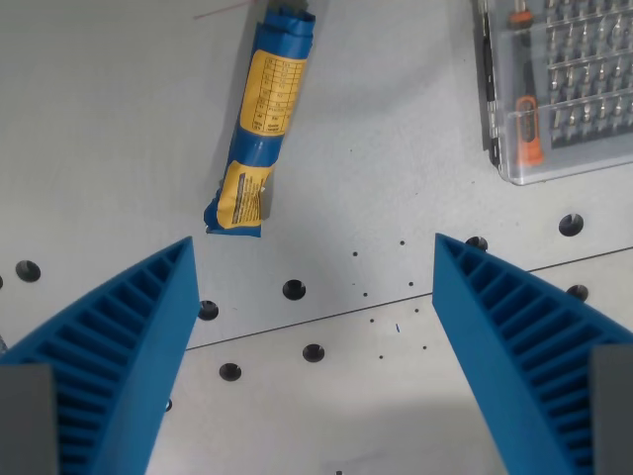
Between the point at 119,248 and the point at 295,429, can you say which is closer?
the point at 119,248

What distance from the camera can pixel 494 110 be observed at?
39.7 cm

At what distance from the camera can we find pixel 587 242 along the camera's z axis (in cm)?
45.4

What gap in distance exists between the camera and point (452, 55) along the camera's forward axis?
0.391 m

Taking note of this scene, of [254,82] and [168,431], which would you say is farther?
[168,431]

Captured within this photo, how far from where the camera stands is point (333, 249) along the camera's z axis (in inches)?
17.76

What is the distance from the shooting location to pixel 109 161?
1.364ft

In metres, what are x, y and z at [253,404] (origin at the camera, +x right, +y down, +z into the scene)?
(-0.056, 0.138, 0.512)

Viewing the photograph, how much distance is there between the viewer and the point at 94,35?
0.379 meters

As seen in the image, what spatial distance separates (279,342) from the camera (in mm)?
486

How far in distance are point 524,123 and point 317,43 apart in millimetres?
144

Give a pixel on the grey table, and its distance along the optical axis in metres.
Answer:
(99, 128), 0.405 metres

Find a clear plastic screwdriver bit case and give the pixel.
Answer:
(564, 89)

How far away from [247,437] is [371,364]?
0.429 feet

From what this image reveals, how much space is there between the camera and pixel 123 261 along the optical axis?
45.0 centimetres

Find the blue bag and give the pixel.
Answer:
(261, 119)

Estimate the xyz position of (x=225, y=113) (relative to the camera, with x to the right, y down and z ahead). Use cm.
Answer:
(-6.4, -8.7, 40.3)

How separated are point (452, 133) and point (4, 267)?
341 mm

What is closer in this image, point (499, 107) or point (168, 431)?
point (499, 107)

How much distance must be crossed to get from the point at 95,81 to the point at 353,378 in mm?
301
